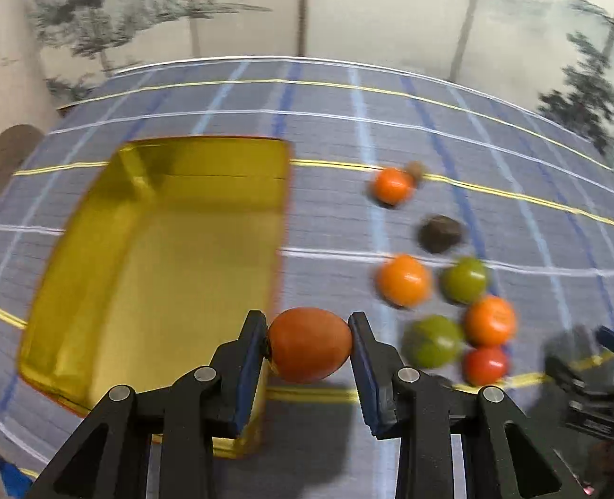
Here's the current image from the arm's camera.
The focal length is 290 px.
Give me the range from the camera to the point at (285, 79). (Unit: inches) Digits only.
16.6
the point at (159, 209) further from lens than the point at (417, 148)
No.
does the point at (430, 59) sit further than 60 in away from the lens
No.
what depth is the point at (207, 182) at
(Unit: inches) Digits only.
10.6
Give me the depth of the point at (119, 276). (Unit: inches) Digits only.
8.1
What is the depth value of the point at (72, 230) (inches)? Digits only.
7.2
